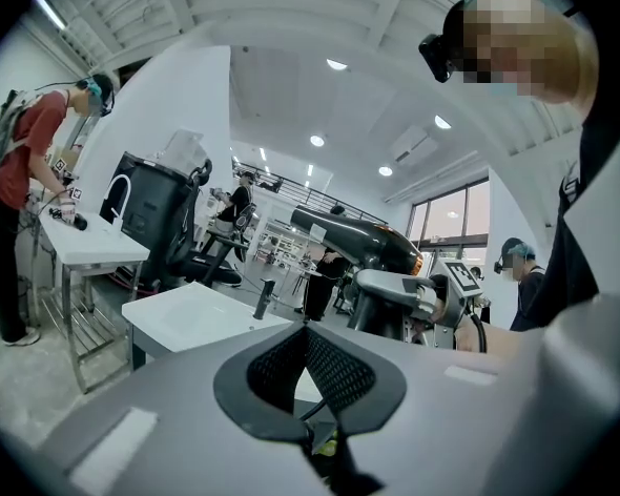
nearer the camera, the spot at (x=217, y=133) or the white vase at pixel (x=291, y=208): No white vase visible.
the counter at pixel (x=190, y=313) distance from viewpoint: 444 millimeters.
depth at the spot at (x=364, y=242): 237 millimeters.
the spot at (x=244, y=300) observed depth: 1860 millimeters.
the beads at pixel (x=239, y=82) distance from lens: Not in view.
